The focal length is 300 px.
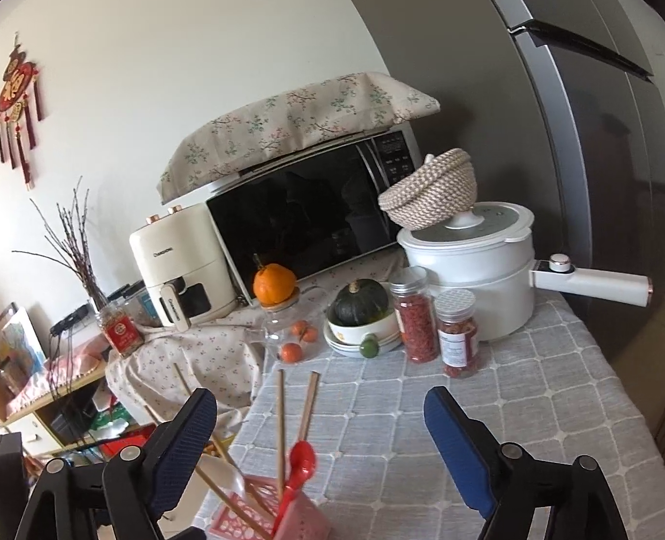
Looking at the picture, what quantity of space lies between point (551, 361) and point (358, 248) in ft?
1.467

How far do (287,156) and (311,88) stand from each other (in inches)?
6.00

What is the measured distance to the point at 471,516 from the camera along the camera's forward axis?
19.4 centimetres

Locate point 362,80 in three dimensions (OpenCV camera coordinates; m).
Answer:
(0.065, -0.399, 0.530)

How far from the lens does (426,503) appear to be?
0.751 feet

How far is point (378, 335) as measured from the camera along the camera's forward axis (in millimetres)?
468

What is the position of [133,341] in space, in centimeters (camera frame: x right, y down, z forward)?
(-54.6, 18.0, 66.7)

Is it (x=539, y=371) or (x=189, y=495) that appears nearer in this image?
(x=539, y=371)

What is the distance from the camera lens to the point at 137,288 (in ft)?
2.393

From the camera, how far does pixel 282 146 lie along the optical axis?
54.0cm

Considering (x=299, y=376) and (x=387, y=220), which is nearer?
(x=299, y=376)

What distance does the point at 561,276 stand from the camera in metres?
0.339

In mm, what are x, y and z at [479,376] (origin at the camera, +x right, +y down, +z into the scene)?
(214, 146, 372)

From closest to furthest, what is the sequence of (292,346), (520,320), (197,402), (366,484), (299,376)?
(197,402)
(366,484)
(520,320)
(299,376)
(292,346)

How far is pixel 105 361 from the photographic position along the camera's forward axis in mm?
676

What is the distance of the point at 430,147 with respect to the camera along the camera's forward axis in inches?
31.62

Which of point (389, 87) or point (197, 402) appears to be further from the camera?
point (389, 87)

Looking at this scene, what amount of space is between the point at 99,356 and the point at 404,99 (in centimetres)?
108.8

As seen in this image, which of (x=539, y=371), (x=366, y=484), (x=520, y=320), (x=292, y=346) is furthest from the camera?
(x=292, y=346)

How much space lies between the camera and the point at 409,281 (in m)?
0.406

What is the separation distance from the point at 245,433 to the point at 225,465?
221 millimetres

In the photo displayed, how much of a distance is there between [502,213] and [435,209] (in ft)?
0.441

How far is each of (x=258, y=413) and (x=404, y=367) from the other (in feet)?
0.843
